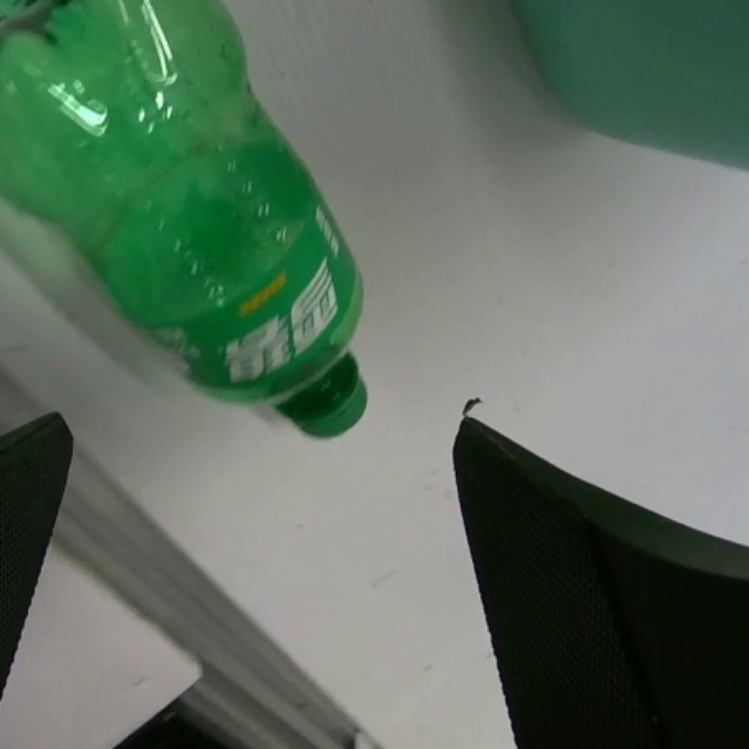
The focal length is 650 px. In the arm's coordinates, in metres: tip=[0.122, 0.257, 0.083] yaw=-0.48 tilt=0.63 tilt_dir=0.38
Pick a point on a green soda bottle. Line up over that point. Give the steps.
Green soda bottle: at (173, 188)
Spot straight below the gripper: (227, 394)
Offset right in the picture ≈ -0.013 m
Offset up in the picture ≈ 0.054 m
Picture right, in the arm's axes = (cos(yaw), sin(yaw)) = (cos(-0.48), sin(-0.48)) = (0.887, -0.462)
Picture up, in the arm's axes = (-sin(yaw), cos(yaw)) = (0.462, 0.887)
Move = offset right × picture right + offset up × picture up = -0.013 × (0.887, -0.462) + 0.054 × (0.462, 0.887) = (0.013, 0.054) m
New position = tip + move = (0.122, 0.257) + (0.013, 0.054) = (0.135, 0.311) m
Distance to move = √(0.013² + 0.054²) = 0.056 m
Lined up before moving (within 0.02 m)? 0.056 ≥ 0.02, so no
